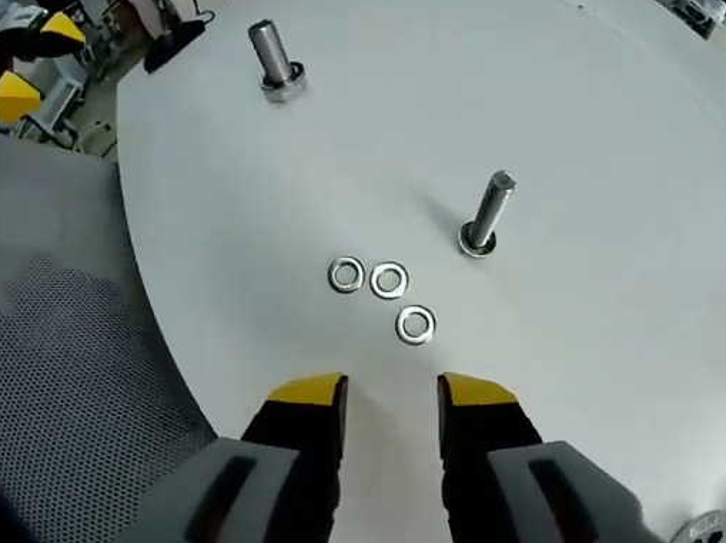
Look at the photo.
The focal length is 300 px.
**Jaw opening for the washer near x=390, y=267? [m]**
My estimate is 0.019 m.

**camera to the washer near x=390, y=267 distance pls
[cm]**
It's roughly 15.3 cm from the lens.

